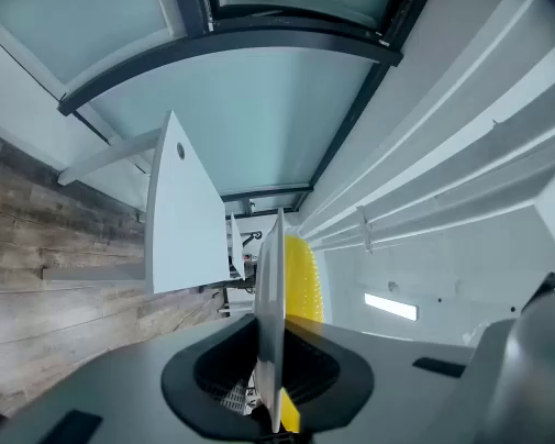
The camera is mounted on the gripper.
Tell me the distance from the viewpoint to the spot at x=203, y=247. Report lengths in centimeters. Return JSON.
Answer:
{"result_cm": 69.3}
Who's closer to the camera, the spot at x=199, y=241 or the spot at x=217, y=248? Return JSON.
Answer:
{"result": "spot at x=199, y=241"}
Is the spot at x=347, y=289 nearer to the camera than the spot at x=178, y=307, or the other way round? Return JSON.
Answer:
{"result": "spot at x=178, y=307"}
How long would a straight line from the spot at x=178, y=307 to the spot at x=199, y=241 be (centimeters)? Return JSON.
Answer:
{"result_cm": 144.9}
Which is farther away in this picture, the spot at x=336, y=110 or the spot at x=387, y=267? Return JSON.
Answer:
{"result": "spot at x=387, y=267"}
If you measured straight from the spot at x=347, y=289 to the spot at x=217, y=248 with a ruler, what would you get (centimeters)? Return JSON.
Answer:
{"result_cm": 364.9}
